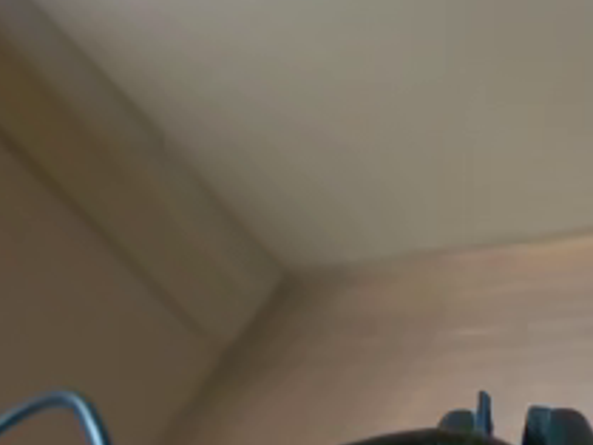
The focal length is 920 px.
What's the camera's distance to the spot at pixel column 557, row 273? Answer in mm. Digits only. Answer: 681
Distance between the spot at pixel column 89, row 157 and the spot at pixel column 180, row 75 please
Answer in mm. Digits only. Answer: 156
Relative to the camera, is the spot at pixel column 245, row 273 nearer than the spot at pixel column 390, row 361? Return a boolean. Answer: False
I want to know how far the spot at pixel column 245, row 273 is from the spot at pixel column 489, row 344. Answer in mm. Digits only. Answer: 399
